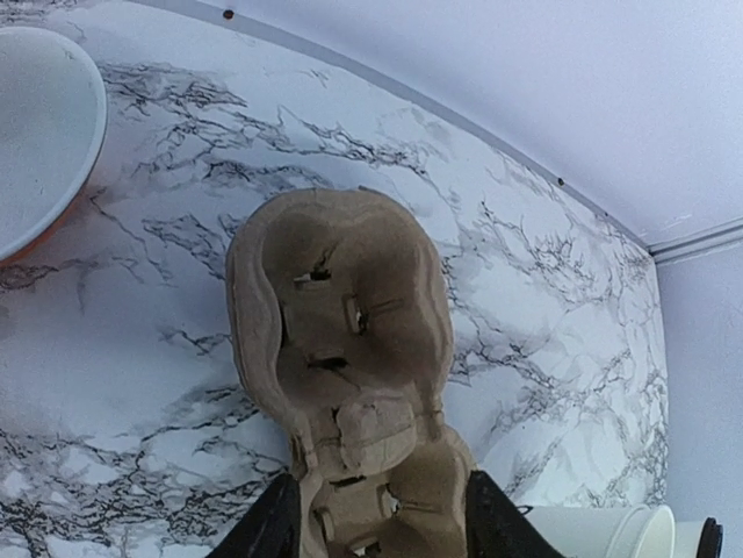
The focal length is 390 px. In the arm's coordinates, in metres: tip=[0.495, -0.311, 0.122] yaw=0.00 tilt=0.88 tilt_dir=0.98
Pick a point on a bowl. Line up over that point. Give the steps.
Bowl: at (67, 99)
Going straight down, the gripper lands at: (300, 458)
Error right in the image ≈ -0.118 m
Error up in the image ≈ 0.140 m
Image right, in the arm's axes = (cos(yaw), sin(yaw)) = (cos(0.00), sin(0.00)) = (1.000, 0.000)
Image up, in the arm's axes = (-sin(yaw), cos(yaw)) = (0.000, 1.000)
Move = error right × image right + error up × image up = -0.118 × (1.000, 0.000) + 0.140 × (0.000, 1.000) = (-0.118, 0.140) m
Target = tip + move = (0.495, -0.311) + (-0.118, 0.140) = (0.377, -0.171) m
Length of the move = √((-0.118)² + 0.140²) = 0.183 m
Lined up already (within 0.02 m)? 0.183 ≥ 0.02, so no
